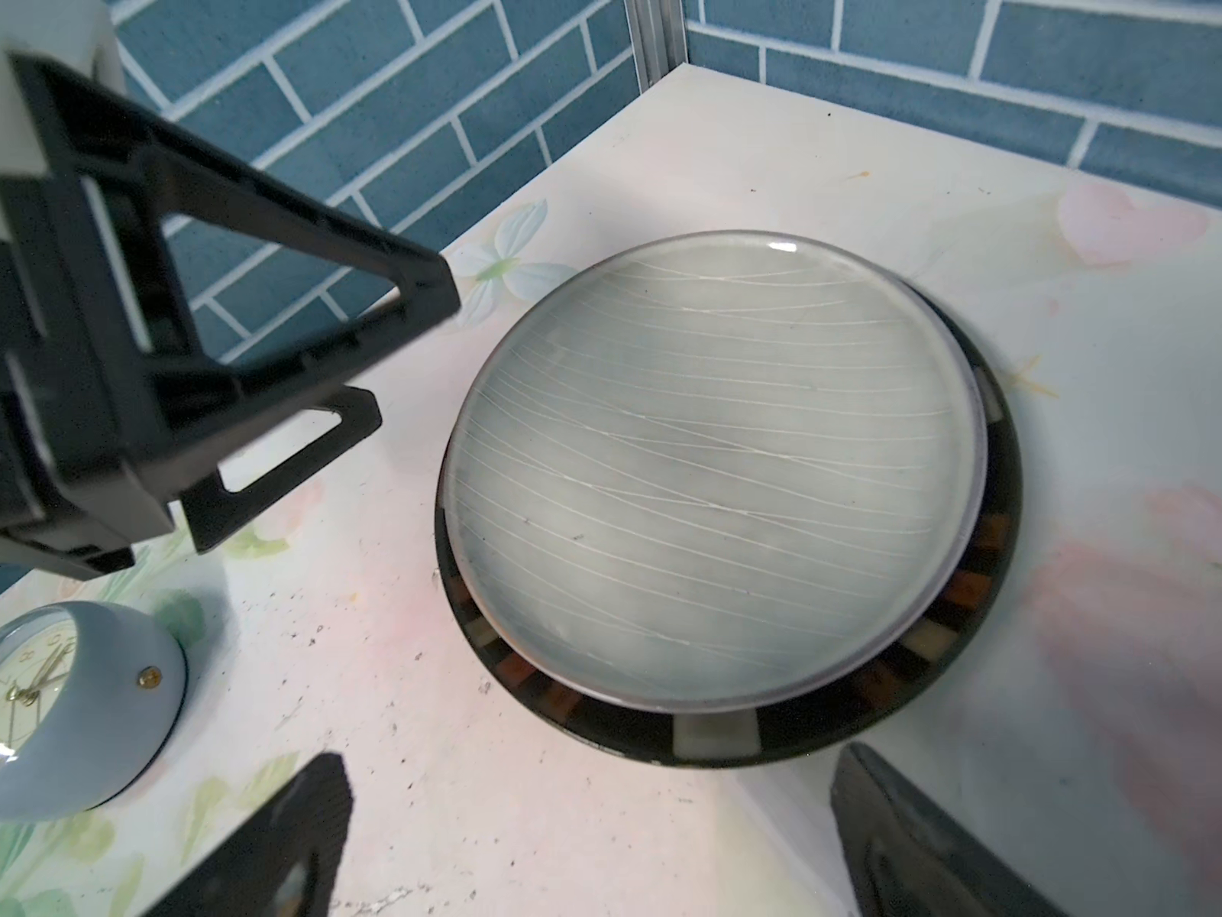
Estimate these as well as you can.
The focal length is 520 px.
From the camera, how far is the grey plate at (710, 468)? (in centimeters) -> 21.1
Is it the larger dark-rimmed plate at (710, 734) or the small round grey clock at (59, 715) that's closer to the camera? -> larger dark-rimmed plate
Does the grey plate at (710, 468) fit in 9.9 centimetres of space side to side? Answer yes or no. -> No
